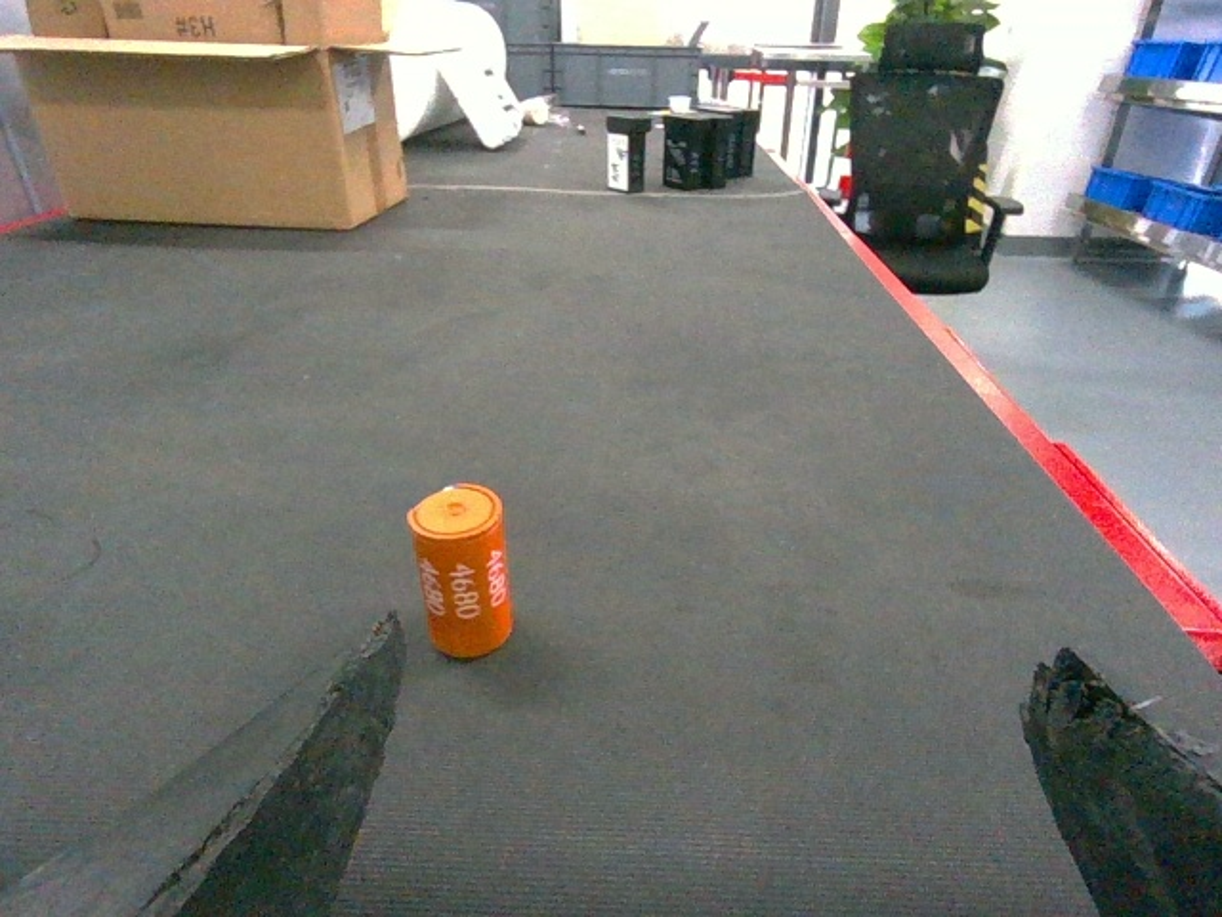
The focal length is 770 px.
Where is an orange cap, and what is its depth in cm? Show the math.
Location: (459, 574)
Endpoints: (452, 486), (469, 657)
Span in pixels = √((469 - 452)² + (657 - 486)²) = 172 px
Real span ≈ 8.9 cm
Distance from the camera = focal length · real span / span in pixels = 770 · 8.9 / 172 = 39.8 cm
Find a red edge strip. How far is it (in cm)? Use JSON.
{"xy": [1068, 480], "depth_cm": 58.1}
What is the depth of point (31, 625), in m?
0.42
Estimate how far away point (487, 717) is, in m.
0.37
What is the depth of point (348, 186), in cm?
114.2
